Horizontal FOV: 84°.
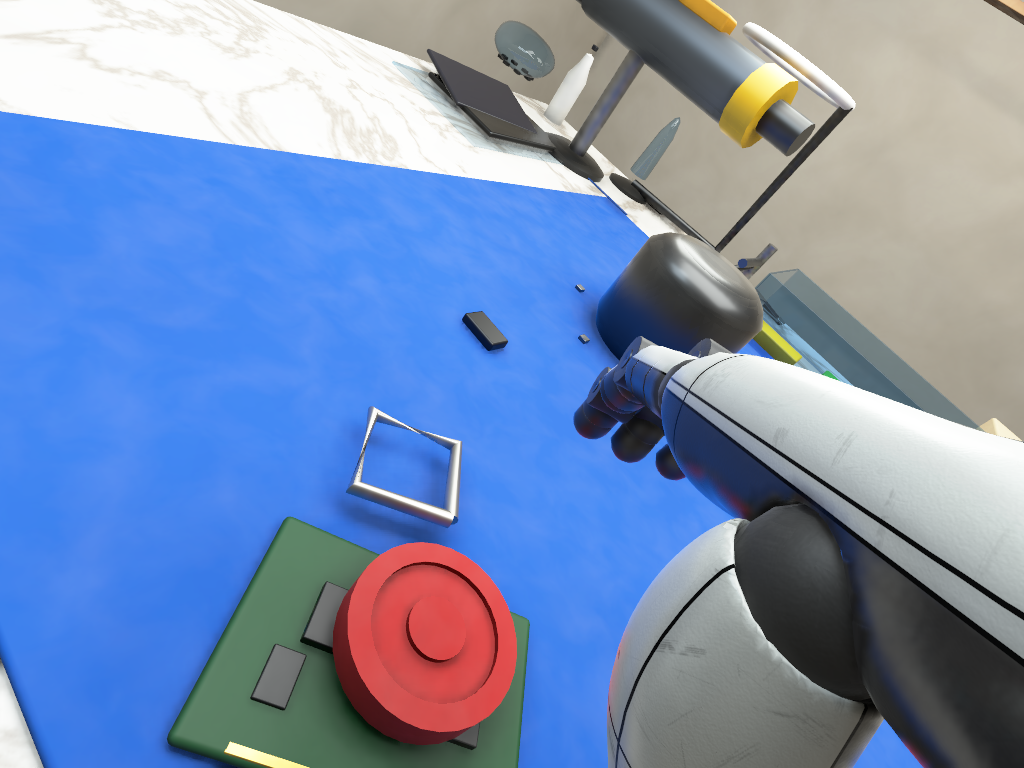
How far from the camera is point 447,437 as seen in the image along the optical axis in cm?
48.6

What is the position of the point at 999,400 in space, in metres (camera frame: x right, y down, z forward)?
(1.997, 0.068, 2.328)

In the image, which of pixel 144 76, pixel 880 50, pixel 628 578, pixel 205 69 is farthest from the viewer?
pixel 880 50

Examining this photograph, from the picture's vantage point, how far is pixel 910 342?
247.2 centimetres

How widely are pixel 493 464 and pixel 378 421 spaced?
0.114m

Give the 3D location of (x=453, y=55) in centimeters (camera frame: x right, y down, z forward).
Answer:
(-25.5, -143.4, 248.2)

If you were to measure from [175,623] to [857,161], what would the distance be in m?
2.949

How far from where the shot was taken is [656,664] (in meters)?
0.100

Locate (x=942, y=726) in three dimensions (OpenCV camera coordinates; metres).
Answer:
(0.052, 0.041, 0.069)

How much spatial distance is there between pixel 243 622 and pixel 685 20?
1.278 metres

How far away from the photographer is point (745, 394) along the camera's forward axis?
12.7 centimetres

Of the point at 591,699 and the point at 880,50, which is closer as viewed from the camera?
the point at 591,699

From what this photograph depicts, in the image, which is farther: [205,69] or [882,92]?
[882,92]

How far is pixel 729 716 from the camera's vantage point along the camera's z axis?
9.1cm

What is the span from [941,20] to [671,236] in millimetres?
2418

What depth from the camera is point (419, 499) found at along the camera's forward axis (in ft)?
1.394

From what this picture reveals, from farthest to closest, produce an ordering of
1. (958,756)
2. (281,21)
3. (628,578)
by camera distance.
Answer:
(281,21) > (628,578) > (958,756)

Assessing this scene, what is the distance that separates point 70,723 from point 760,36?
1.443 m

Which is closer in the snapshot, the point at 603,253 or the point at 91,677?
the point at 91,677

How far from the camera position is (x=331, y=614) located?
0.319 meters

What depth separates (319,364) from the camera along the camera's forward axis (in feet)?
1.525

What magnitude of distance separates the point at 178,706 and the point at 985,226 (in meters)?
2.947

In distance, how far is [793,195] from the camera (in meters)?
2.636
